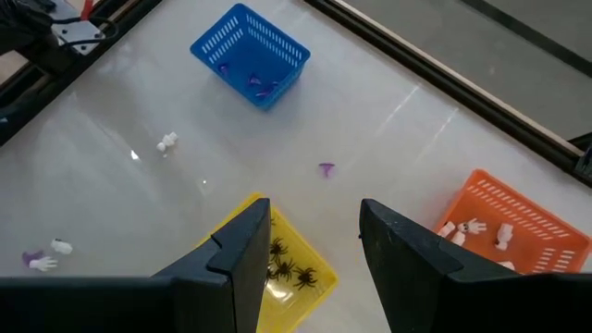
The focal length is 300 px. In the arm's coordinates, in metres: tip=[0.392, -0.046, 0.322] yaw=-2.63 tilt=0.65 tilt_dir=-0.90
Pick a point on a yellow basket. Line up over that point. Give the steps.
Yellow basket: at (292, 300)
Where the gripper would land: (329, 242)
Error right in the picture ≈ -0.050 m
Error up in the picture ≈ -0.075 m
Picture right, in the arm's axes = (cos(yaw), sin(yaw)) = (cos(-2.63), sin(-2.63)) = (-0.872, -0.490)
Picture up, in the arm's axes = (-sin(yaw), cos(yaw)) = (0.490, -0.872)
Move = error right × picture right + error up × picture up = -0.050 × (-0.872, -0.490) + (-0.075) × (0.490, -0.872) = (0.007, 0.090) m
New position = tip + move = (0.392, -0.046) + (0.007, 0.090) = (0.399, 0.044) m
Distance to move = √(0.007² + 0.090²) = 0.090 m
Lined up to begin with (within 0.02 m)? 0.090 ≥ 0.02, so no
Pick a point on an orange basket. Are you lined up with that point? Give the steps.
Orange basket: at (548, 245)
Where the gripper would land: (329, 242)
Error right in the picture ≈ 0.286 m
Error up in the picture ≈ -0.006 m
Picture right, in the arm's axes = (cos(yaw), sin(yaw)) = (cos(-2.63), sin(-2.63)) = (-0.872, -0.490)
Picture up, in the arm's axes = (-sin(yaw), cos(yaw)) = (0.490, -0.872)
Move = error right × picture right + error up × picture up = 0.286 × (-0.872, -0.490) + (-0.006) × (0.490, -0.872) = (-0.252, -0.135) m
New position = tip + move = (0.392, -0.046) + (-0.252, -0.135) = (0.140, -0.181) m
Distance to move = √((-0.252)² + (-0.135)²) = 0.286 m
Lined up (within 0.02 m)? 0.286 ≥ 0.02, so no
